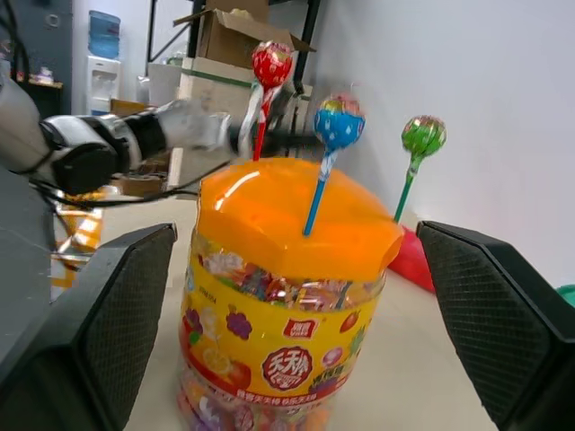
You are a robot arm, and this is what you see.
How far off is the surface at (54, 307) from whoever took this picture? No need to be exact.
Roughly 60 mm from the viewpoint.

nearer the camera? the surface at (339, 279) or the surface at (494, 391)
The surface at (494, 391) is in front.

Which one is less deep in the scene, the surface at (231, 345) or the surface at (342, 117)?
the surface at (342, 117)

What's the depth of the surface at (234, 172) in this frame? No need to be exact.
Looks like 231 mm.

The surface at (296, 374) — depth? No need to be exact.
215 mm.

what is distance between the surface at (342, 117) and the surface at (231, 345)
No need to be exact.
It's about 145 mm.

